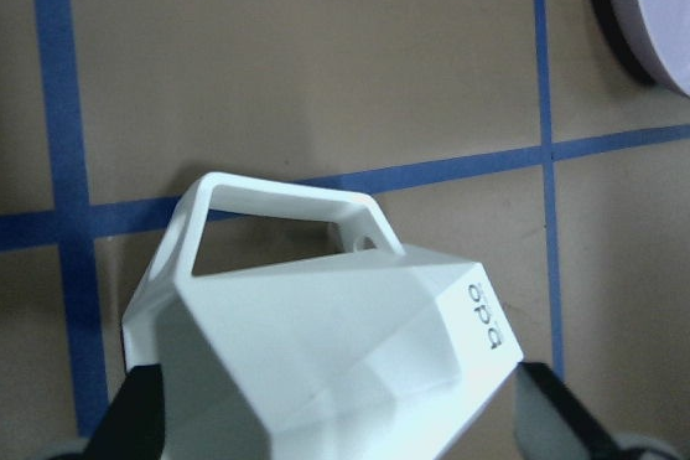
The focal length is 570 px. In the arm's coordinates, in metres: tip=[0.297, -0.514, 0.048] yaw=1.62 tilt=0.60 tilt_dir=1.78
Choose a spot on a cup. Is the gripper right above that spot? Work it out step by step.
Cup: at (317, 349)
Going straight down, the gripper lands at: (341, 370)
Gap right in the image ≈ -0.018 m
Gap up in the image ≈ 0.013 m
Image right, in the arm's axes = (cos(yaw), sin(yaw)) = (cos(1.62), sin(1.62)) = (-0.049, 0.999)
Image up, in the arm's axes = (-sin(yaw), cos(yaw)) = (-0.999, -0.049)
Move = gap right × image right + gap up × image up = -0.018 × (-0.049, 0.999) + 0.013 × (-0.999, -0.049) = (-0.012, -0.019) m
Goal = tip + move = (0.297, -0.514) + (-0.012, -0.019) = (0.285, -0.533) m
Distance to move = √((-0.012)² + (-0.019)²) = 0.022 m
Lined up (within 0.02 m)? 0.022 ≥ 0.02, so no
